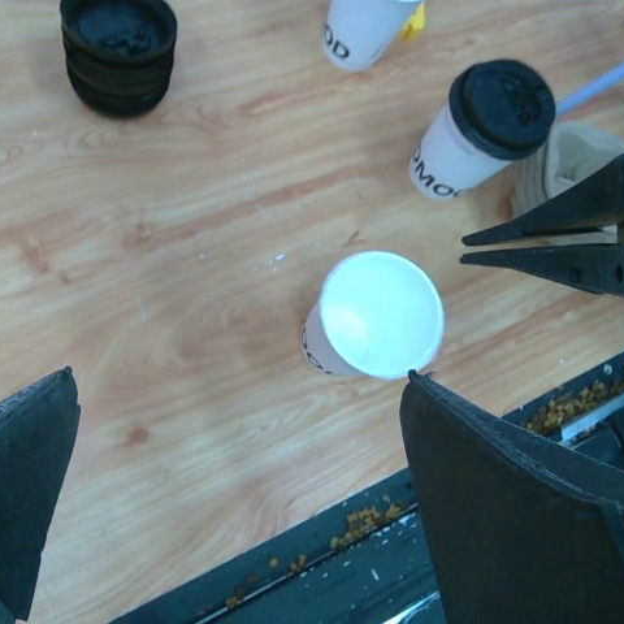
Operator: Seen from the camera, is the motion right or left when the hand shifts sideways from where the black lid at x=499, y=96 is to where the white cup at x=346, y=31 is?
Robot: left
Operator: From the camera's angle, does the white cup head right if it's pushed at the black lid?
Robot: yes
